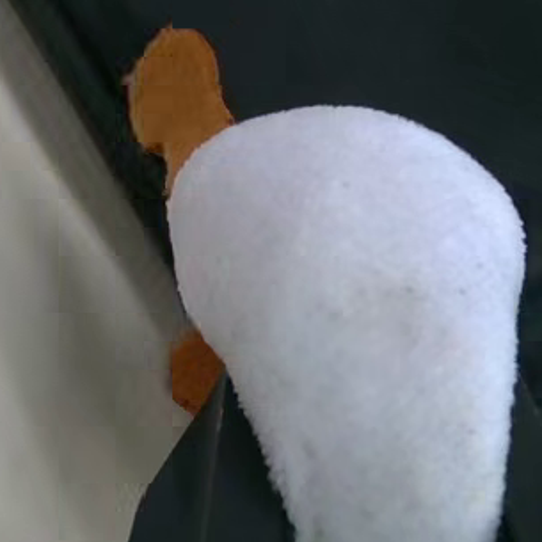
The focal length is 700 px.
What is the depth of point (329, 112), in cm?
7.6
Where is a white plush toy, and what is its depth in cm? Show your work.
Position in the image: (347, 247)
Edge pixels: (245, 408), (516, 335)
Size in the image = sqrt((516 - 245)**2 + (408 - 335)**2) = 281 px
Actual size ~ 2.6 cm
Depth = focal length * actual size / size in the image = 700 * 2.6 / 281 = 6.5 cm
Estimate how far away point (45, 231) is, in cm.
16.5
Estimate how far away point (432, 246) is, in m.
0.062
